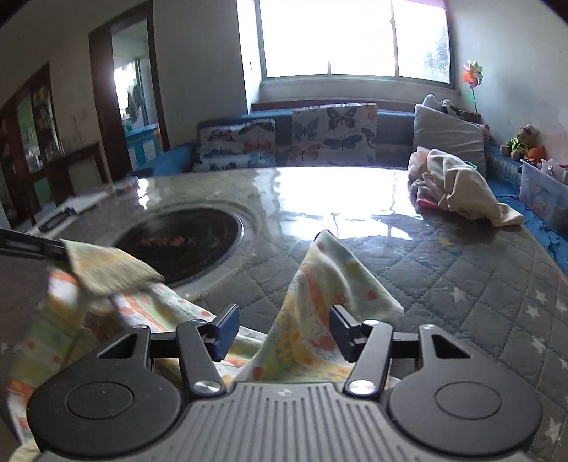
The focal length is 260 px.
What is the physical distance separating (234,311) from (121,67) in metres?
4.56

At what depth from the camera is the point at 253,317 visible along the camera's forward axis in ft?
0.77

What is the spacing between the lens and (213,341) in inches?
3.49

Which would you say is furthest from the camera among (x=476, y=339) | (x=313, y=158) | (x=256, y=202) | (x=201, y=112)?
(x=201, y=112)

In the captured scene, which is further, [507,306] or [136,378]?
[507,306]

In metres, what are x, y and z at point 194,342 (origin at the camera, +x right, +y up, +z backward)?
(-0.028, -0.031, -0.077)

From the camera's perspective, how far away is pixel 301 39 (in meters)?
2.10

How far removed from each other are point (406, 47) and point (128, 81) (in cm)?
386.6

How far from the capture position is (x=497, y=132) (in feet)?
4.80

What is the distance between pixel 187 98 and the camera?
6.173ft

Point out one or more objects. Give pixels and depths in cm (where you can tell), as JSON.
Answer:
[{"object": "grey star-quilted table cover", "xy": [462, 284], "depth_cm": 23.8}, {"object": "pale yellow-green printed garment", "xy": [312, 320]}, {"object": "dark round inset", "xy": [181, 245], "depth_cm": 36.5}]

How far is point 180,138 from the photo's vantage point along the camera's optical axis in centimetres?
206.9

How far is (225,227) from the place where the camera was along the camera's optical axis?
40.1 cm

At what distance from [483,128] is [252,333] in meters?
2.28

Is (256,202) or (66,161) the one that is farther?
(66,161)

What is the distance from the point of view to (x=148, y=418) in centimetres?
4.1

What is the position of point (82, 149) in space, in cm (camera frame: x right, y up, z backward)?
(-216.5, 103.4, -209.8)

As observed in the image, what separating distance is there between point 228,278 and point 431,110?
6.317 feet
